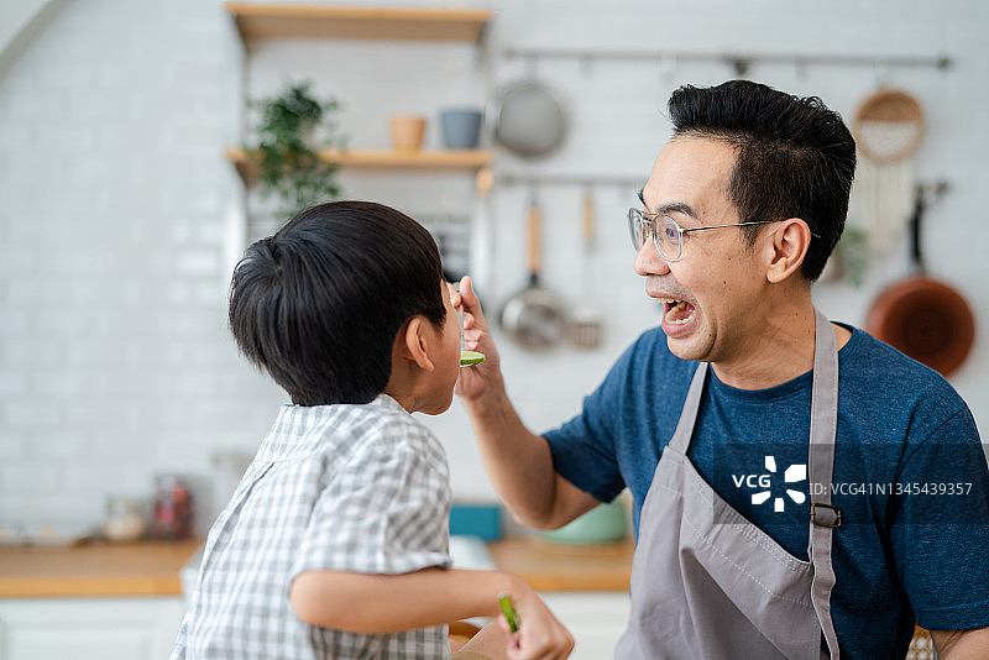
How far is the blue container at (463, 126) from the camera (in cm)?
333.0
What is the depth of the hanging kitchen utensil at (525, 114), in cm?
347.1
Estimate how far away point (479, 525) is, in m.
3.350
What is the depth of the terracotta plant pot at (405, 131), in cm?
329.9
